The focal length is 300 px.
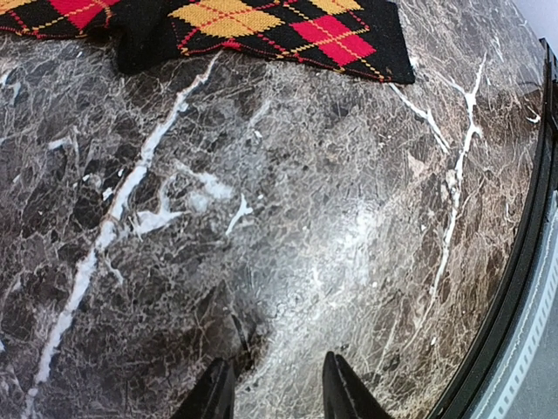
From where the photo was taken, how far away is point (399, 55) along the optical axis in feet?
0.535

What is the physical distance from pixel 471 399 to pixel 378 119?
0.219 metres

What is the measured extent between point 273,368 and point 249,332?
22 millimetres

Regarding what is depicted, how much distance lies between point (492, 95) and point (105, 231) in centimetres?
31.3

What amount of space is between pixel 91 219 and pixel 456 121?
9.10 inches

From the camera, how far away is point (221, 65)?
0.430 ft

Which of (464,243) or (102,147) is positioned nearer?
(102,147)

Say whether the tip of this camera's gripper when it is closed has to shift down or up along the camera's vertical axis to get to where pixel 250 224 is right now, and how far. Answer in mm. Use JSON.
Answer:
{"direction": "up", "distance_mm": 48}

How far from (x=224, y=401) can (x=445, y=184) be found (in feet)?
0.566

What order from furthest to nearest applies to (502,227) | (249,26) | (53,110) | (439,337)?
(502,227)
(439,337)
(249,26)
(53,110)

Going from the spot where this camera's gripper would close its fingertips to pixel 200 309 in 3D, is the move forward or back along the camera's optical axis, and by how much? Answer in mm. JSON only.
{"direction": "forward", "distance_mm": 23}

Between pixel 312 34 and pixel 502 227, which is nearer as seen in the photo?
pixel 312 34

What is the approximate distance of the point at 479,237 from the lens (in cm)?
17.7

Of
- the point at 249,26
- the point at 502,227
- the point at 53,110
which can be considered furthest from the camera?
the point at 502,227

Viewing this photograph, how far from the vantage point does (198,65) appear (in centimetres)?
12.8

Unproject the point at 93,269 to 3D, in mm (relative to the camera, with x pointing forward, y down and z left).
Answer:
(104, 23, 71)

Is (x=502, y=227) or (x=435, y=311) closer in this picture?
(x=435, y=311)

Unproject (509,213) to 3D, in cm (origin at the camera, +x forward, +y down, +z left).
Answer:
(19.7, 0.3, -20.0)

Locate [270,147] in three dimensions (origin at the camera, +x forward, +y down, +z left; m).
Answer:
(0.134, -0.029, 0.000)

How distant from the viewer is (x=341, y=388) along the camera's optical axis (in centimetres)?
6.8

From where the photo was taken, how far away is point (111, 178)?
0.361ft

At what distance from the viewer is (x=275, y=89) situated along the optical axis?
13.8cm

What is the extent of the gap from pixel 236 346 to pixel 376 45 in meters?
0.182

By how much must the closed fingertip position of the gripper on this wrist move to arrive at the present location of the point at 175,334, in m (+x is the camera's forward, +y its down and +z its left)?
(0.019, -0.003, 0.042)

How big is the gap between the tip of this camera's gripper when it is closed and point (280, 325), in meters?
0.033

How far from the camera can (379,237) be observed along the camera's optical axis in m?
0.147

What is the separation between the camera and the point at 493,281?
179mm
